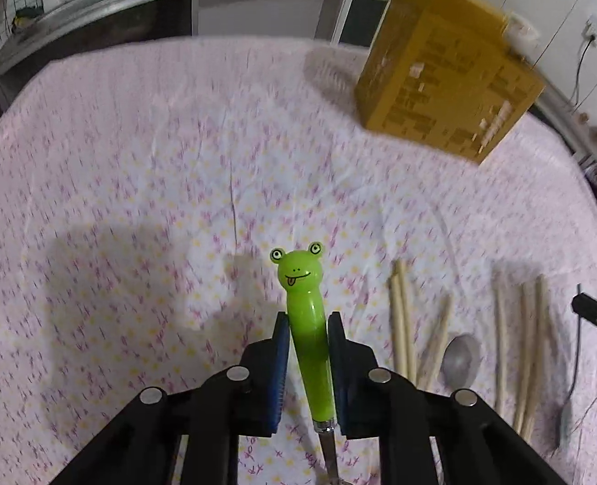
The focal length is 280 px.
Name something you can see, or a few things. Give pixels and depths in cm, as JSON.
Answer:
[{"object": "green frog-handled fork", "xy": [306, 322], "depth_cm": 10.8}]

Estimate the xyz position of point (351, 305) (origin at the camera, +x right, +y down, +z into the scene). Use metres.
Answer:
(0.033, 0.040, 0.173)

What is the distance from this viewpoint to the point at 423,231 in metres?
0.208

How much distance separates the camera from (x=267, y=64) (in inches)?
10.60

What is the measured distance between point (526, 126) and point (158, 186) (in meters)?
0.580

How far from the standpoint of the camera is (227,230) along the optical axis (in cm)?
17.8

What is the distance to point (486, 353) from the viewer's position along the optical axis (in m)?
0.173

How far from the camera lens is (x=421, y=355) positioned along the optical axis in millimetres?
166

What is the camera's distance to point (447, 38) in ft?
0.490

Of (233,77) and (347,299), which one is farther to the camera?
(233,77)

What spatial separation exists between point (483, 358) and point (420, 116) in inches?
8.47

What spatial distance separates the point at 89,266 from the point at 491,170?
1.302 feet

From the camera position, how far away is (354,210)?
203 millimetres

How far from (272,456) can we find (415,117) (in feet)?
0.934

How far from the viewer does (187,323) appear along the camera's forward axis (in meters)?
0.148

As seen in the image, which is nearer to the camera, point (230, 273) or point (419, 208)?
point (230, 273)

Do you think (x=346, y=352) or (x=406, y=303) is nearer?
(x=346, y=352)

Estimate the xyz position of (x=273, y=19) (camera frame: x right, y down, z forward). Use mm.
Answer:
(-99, -810, 788)
